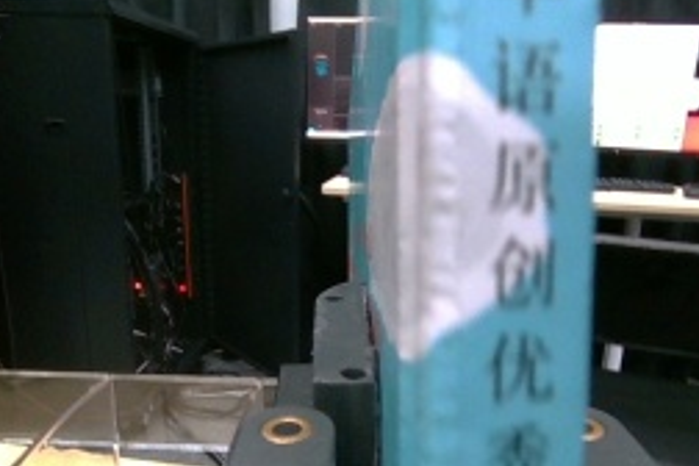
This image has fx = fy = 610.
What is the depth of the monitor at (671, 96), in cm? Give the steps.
Actual size ≈ 35.2 cm
Endpoints: (670, 150), (674, 23)
Size in the image = sqrt((674 - 670)^2 + (150 - 23)^2) = 127 px
Distance from the camera = focal length * actual size / size in the image = 610 * 35.2 / 127 = 169.1 cm
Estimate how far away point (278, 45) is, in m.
1.610
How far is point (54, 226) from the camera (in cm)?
155.5
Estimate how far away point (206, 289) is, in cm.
209.3
